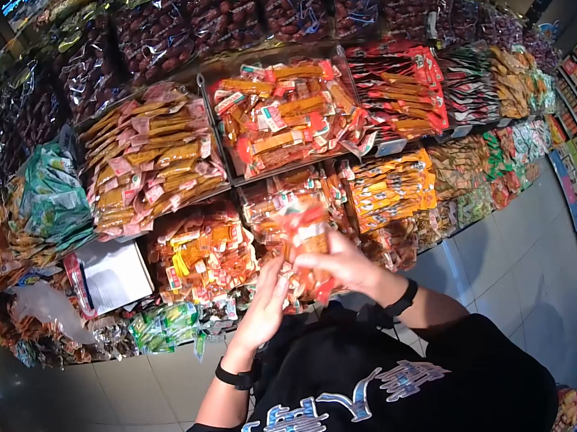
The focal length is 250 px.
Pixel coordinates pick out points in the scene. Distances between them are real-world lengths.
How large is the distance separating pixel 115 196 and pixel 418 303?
560mm

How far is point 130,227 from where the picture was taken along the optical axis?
15.90 inches

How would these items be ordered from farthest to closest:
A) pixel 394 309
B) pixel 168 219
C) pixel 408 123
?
pixel 168 219 → pixel 408 123 → pixel 394 309

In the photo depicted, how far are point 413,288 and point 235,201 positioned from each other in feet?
1.510

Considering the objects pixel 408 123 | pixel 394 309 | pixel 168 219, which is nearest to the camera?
pixel 394 309

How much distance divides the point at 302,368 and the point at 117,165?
1.480ft

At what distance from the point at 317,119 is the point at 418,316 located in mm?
423

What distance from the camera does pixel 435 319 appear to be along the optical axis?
0.334m

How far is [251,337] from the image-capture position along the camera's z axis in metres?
0.335

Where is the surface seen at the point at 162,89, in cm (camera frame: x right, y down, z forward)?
(-24.2, -24.3, 39.3)

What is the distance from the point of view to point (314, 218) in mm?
343

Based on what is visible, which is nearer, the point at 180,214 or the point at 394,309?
the point at 394,309

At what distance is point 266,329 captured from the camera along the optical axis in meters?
0.336

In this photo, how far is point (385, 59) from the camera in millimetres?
478

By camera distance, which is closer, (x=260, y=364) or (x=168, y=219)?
(x=260, y=364)

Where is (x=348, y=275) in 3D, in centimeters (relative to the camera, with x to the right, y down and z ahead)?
(8.7, 8.7, 35.5)

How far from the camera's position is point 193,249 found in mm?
605

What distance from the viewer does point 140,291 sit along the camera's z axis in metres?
0.541

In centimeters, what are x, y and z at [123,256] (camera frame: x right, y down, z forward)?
(-43.0, 10.2, 54.7)

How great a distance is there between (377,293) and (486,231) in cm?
217.8

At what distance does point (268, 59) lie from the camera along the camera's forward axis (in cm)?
54.3

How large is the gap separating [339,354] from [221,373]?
0.621 ft
